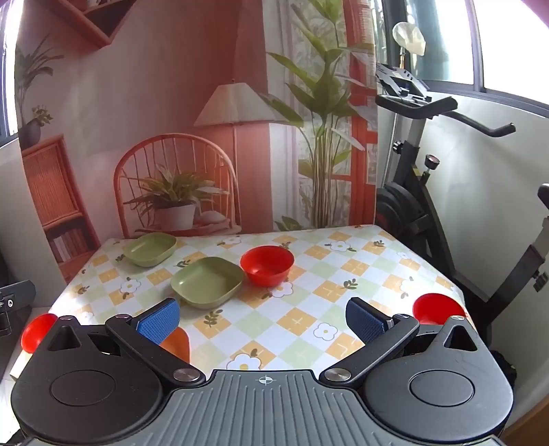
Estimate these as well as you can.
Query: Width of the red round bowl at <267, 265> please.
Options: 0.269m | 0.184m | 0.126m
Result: 0.126m
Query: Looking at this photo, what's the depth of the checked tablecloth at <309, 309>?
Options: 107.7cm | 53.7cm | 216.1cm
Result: 53.7cm
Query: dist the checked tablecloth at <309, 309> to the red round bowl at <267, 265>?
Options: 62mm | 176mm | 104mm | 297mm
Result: 176mm
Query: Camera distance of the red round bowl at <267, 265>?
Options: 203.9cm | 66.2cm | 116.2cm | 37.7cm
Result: 66.2cm
